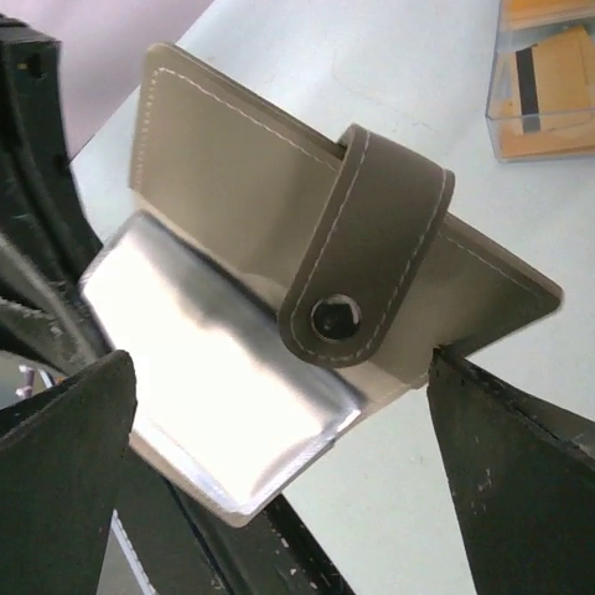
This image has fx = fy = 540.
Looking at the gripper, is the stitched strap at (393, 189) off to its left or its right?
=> right
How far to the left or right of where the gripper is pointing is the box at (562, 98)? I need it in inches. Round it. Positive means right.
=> +9
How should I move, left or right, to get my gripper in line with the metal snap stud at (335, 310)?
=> right
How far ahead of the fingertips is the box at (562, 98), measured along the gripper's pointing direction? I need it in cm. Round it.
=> 31
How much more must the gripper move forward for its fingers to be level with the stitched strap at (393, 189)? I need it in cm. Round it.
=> 1
